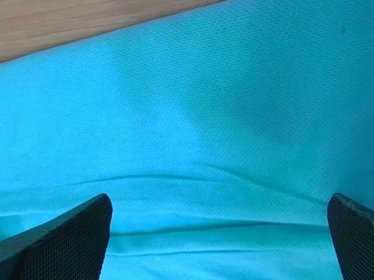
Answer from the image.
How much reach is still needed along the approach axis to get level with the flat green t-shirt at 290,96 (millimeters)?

43

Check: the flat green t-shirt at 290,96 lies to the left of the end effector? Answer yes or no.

no

